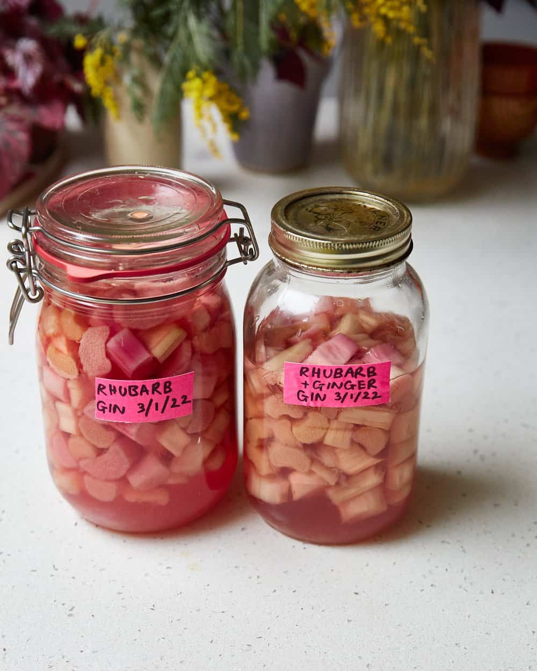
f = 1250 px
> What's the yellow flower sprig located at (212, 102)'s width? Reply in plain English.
To grasp the yellow flower sprig located at (212, 102), the gripper must open about 1.5 inches.
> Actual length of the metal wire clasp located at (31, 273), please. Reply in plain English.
The longest side of the metal wire clasp located at (31, 273) is approximately 5.1 inches.
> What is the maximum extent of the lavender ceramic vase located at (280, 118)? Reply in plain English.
The estimate for the length of the lavender ceramic vase located at (280, 118) is 4.3 inches.
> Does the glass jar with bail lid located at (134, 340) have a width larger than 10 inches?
nope
